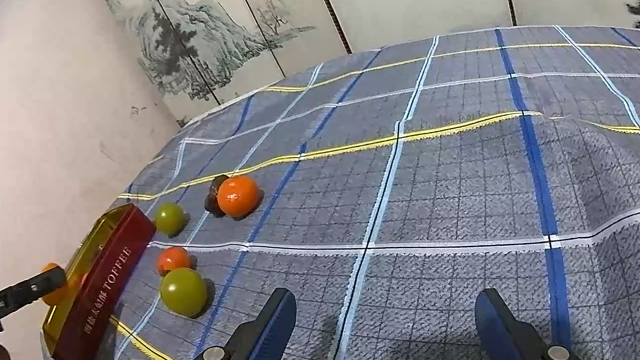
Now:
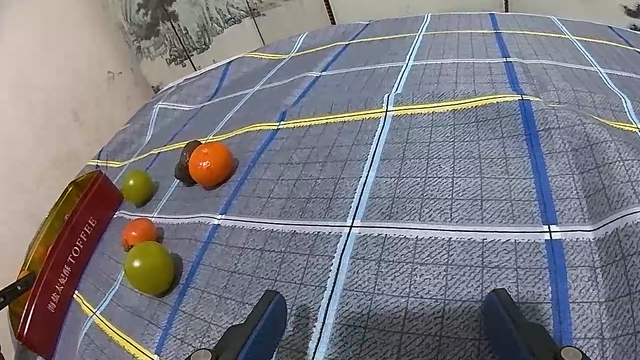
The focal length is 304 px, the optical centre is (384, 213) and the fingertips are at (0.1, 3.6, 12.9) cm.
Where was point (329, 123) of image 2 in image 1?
[346, 152]
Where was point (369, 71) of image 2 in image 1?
[382, 99]
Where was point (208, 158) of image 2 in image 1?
[236, 191]
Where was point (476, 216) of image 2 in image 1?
[480, 232]
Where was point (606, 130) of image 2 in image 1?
[605, 137]
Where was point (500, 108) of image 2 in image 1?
[503, 126]
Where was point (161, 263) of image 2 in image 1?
[195, 287]
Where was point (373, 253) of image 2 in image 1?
[385, 271]
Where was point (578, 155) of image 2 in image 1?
[578, 165]
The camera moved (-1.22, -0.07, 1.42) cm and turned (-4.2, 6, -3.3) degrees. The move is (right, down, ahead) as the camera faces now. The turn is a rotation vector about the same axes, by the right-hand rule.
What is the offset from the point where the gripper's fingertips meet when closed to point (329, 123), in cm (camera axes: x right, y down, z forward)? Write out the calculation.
Match in image 1: (346, 152)
Lens distortion: too large to triangulate
Depth ≈ 23.9 cm
Right of the camera ≈ -4.5 cm
Down from the camera ≈ -7.4 cm
From the fingertips = (right, down, depth) - fingertips = (-4.5, -7.4, 23.9) - (0.1, 3.6, 12.9) = (-4.6, -11.0, 11.0) cm
Would the fingertips close on that exact spot? no
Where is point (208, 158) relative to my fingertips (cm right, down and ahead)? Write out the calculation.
Match in image 1: (236, 191)
Lens distortion: too large to triangulate
Depth ≈ 20.7 cm
Right of the camera ≈ -13.8 cm
Down from the camera ≈ -4.3 cm
From the fingertips = (right, down, depth) - fingertips = (-13.8, -4.3, 20.7) - (0.1, 3.6, 12.9) = (-13.9, -7.9, 7.8) cm
Would the fingertips close on that exact spot? no
